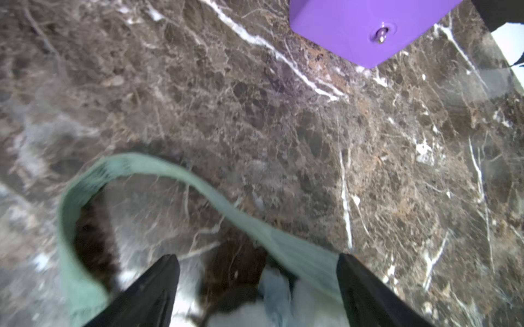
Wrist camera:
[request] lateral delta fingertips to the strap near (170, 170)
Measure in centimeters. No need to be exact.
[reply] 6 cm left
[request] Along the gripper frame's vertical axis, how far is the strap near (170, 170) from where the gripper points (centimeters)? No need to be exact.
[reply] 3 cm up
[request] How far past the fingertips, in the pointing direction, is the strap near (170, 170) (centimeters)? No need to be exact.
[reply] About 4 cm
